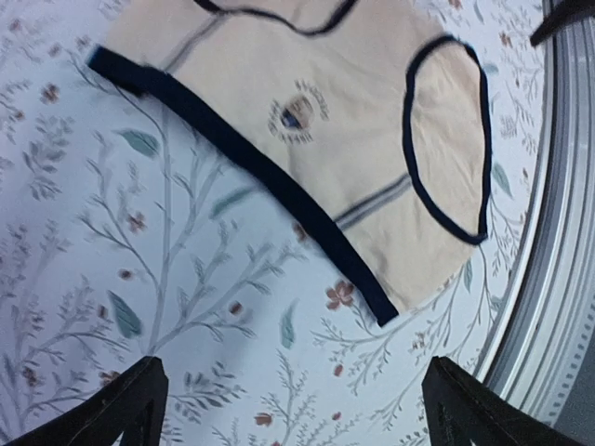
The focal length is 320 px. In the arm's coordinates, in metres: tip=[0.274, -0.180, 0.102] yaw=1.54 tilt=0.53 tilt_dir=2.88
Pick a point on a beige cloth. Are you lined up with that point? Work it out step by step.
Beige cloth: at (317, 102)
Going straight down, the gripper lands at: (276, 316)
Offset right in the image ~ 0.027 m
Offset up in the image ~ 0.135 m
Image right, in the arm's axes = (cos(yaw), sin(yaw)) = (cos(1.54), sin(1.54)) = (0.031, 1.000)
Image up, in the arm's axes = (-sin(yaw), cos(yaw)) = (-1.000, 0.031)
Move = offset right * image right + offset up * image up = 0.027 * (0.031, 1.000) + 0.135 * (-1.000, 0.031) = (-0.134, 0.031) m
New position = tip + move = (0.274, -0.180) + (-0.134, 0.031) = (0.140, -0.149) m
Length of the move = sqrt((-0.134)**2 + 0.031**2) = 0.138 m
Lined up (within 0.02 m)? 0.138 >= 0.02, so no
